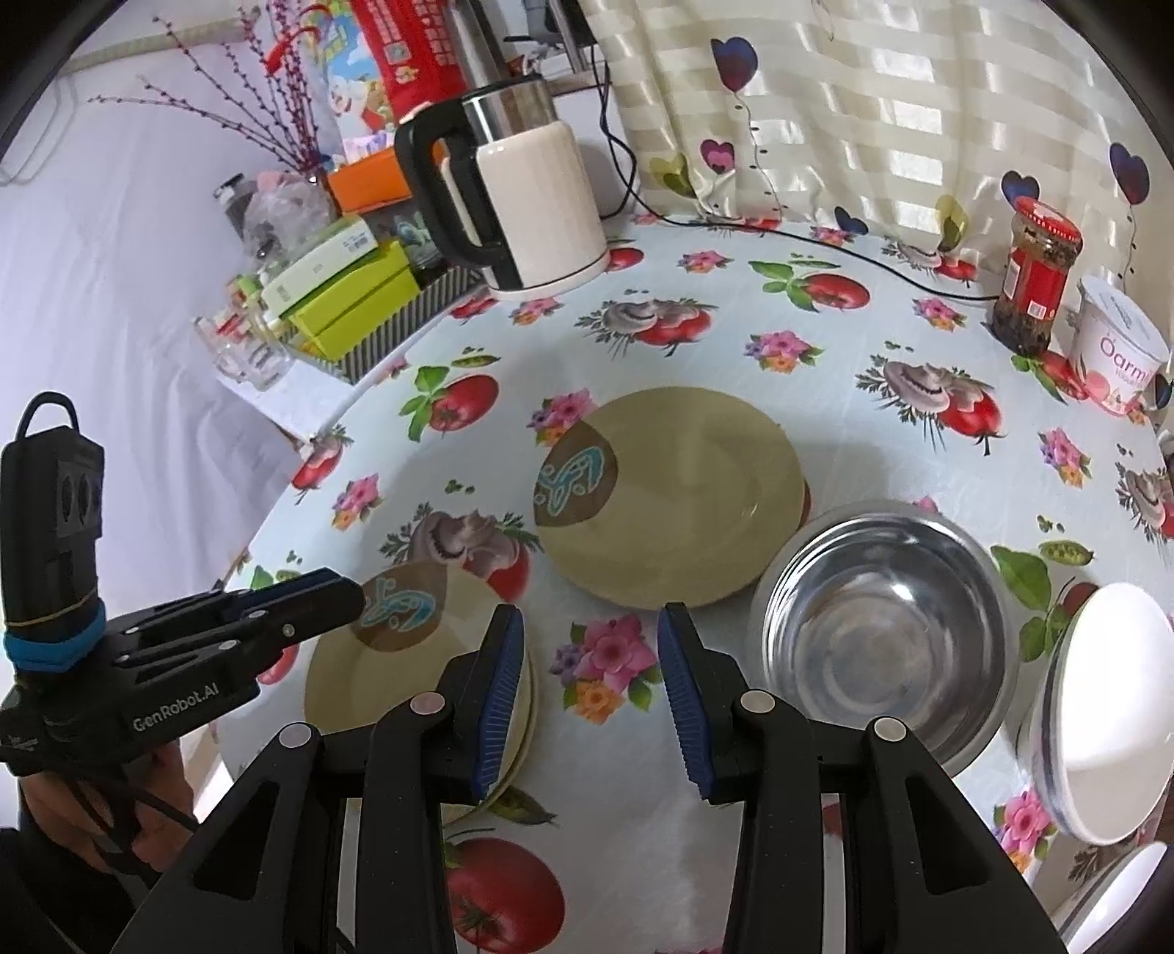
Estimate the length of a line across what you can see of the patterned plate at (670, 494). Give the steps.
Physical size ≈ 14.7 cm
Edge pixels: (534, 507), (803, 488)
Apparent size = √((803 - 534)² + (507 - 488)²) = 270 px
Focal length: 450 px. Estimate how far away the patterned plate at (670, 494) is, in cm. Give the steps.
Distance = focal length × physical size / apparent size = 450 × 14.7 / 270 = 24.5 cm
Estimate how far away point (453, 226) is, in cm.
33.1
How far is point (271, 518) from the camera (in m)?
0.359
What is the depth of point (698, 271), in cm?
40.1
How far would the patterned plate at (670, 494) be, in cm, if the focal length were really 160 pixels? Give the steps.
Distance = focal length × physical size / apparent size = 160 × 14.7 / 270 = 8.7 cm
